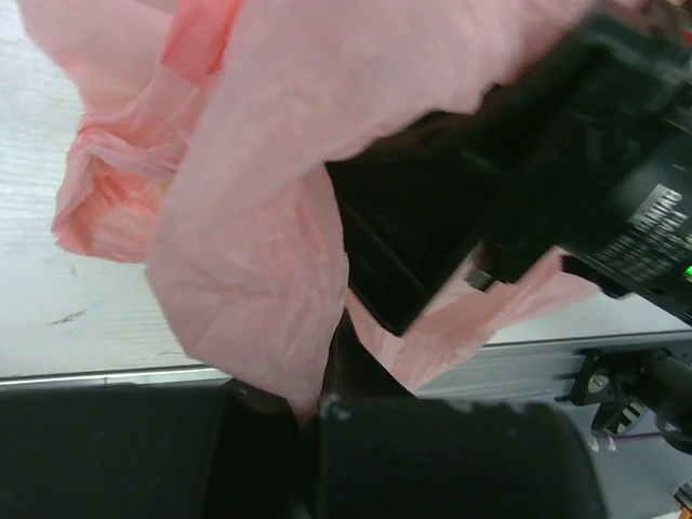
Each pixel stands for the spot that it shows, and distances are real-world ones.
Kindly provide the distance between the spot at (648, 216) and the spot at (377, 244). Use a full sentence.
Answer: Taking depth into account, the spot at (648, 216) and the spot at (377, 244) are 3.1 inches apart.
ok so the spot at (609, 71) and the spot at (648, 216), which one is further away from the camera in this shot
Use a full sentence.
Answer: Of the spot at (609, 71) and the spot at (648, 216), the camera is farther from the spot at (648, 216).
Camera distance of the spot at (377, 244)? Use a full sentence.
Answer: The photo places the spot at (377, 244) at a depth of 5.4 inches.
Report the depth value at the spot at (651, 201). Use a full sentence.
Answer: In this image, the depth of the spot at (651, 201) is roughly 4.6 inches.
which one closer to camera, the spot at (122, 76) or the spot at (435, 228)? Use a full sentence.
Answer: Depth-wise, of the spot at (122, 76) and the spot at (435, 228), the nearer is the spot at (435, 228).
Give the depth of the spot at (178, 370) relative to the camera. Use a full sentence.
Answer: Measured from the camera, the spot at (178, 370) is 10.9 inches away.
